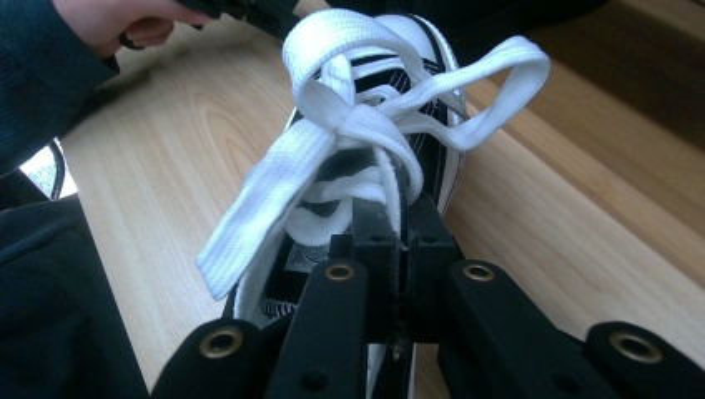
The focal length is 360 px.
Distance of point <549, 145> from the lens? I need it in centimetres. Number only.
25.5
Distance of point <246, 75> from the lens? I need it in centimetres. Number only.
33.4
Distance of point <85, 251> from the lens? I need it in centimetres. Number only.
30.5
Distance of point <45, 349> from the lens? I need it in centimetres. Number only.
24.4
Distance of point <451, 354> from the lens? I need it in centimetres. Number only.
7.5
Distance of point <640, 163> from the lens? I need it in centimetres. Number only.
24.4
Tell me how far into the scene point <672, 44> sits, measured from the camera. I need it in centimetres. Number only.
28.7
